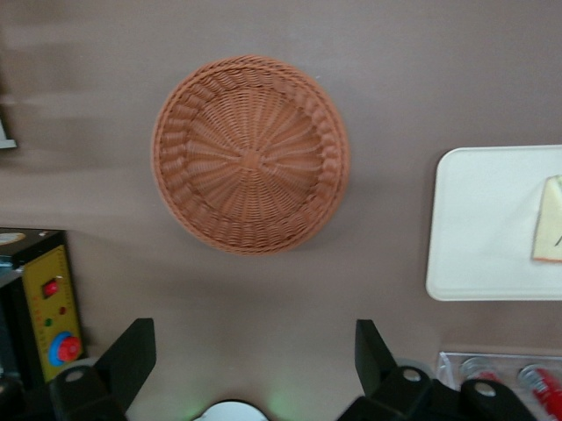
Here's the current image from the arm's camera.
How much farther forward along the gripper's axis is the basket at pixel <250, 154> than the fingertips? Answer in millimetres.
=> approximately 397 mm
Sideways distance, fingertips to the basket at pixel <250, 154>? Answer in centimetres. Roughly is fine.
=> left 4 cm
